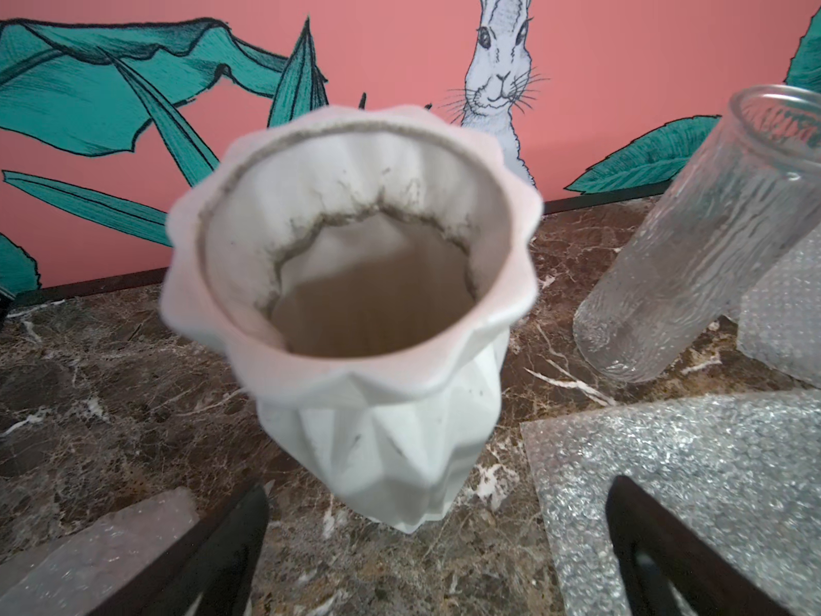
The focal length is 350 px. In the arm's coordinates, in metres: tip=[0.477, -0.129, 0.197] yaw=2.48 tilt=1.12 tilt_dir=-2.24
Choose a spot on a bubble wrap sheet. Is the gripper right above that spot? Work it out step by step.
Bubble wrap sheet: pixel (798, 478)
Spot straight below the gripper: (431, 546)
Gap right in the picture ≈ 0.281 m
Gap up in the picture ≈ 0.038 m
Picture right, in the arm's axes = (cos(yaw), sin(yaw)) = (cos(2.48), sin(2.48)) = (-0.789, 0.614)
Picture up, in the arm's axes = (-sin(yaw), cos(yaw)) = (-0.614, -0.789)
Move = gap right * picture right + gap up * picture up = 0.281 * (-0.789, 0.614) + 0.038 * (-0.614, -0.789) = (-0.245, 0.143) m
Goal = tip + move = (0.477, -0.129) + (-0.245, 0.143) = (0.232, 0.014) m
Distance to move = sqrt((-0.245)^2 + 0.143^2) = 0.284 m
Lined up (within 0.02 m)? 0.284 >= 0.02, so no
